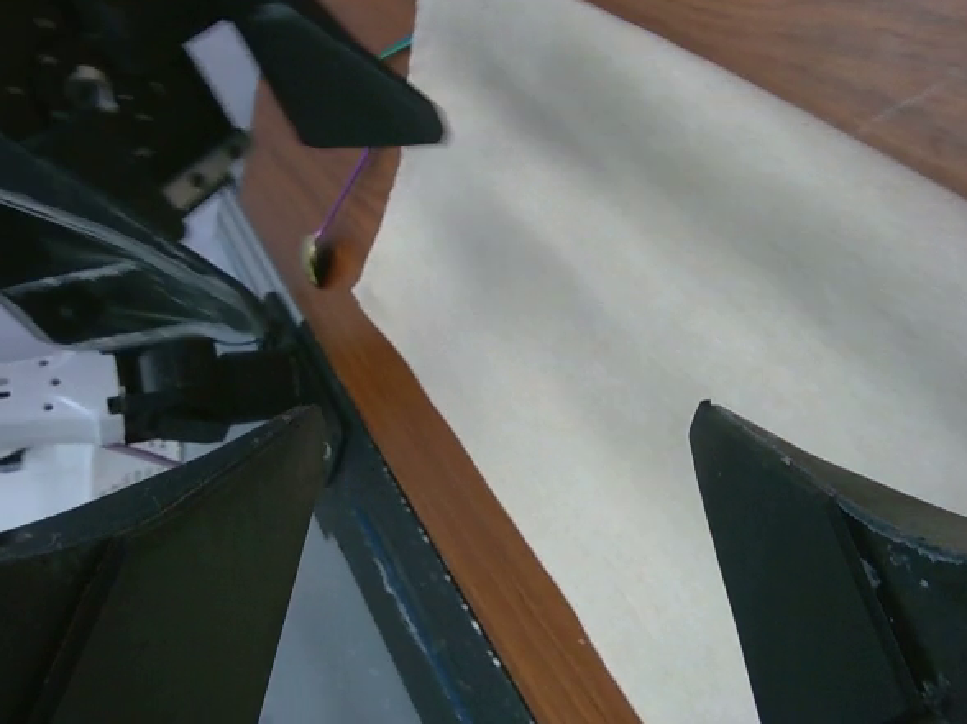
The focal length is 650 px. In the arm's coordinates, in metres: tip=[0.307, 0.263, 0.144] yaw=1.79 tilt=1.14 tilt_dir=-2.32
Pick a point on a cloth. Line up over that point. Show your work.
Cloth: pixel (632, 240)
Going straight down, the gripper lands at: (787, 383)
Error right in the image ≈ -0.070 m
Error up in the image ≈ 0.057 m
Image right, in the arm's axes = (cos(yaw), sin(yaw)) = (cos(1.79), sin(1.79)) = (-0.217, 0.976)
Image up, in the arm's axes = (-sin(yaw), cos(yaw)) = (-0.976, -0.217)
Move = error right × image right + error up × image up = -0.070 × (-0.217, 0.976) + 0.057 × (-0.976, -0.217) = (-0.040, -0.081) m
New position = tip + move = (0.307, 0.263) + (-0.040, -0.081) = (0.267, 0.182) m
Length of the move = √((-0.040)² + (-0.081)²) = 0.090 m
Lined up before moving (within 0.02 m)? 0.090 ≥ 0.02, so no
